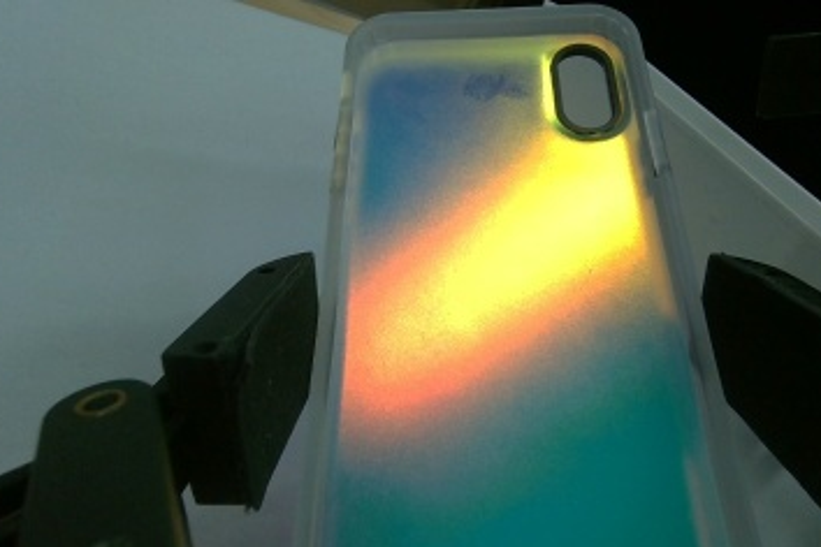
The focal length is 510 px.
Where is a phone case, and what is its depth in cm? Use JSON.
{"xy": [513, 436], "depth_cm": 7.8}
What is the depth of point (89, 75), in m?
0.21
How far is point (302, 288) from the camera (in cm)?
8.7
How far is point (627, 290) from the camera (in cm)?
8.8
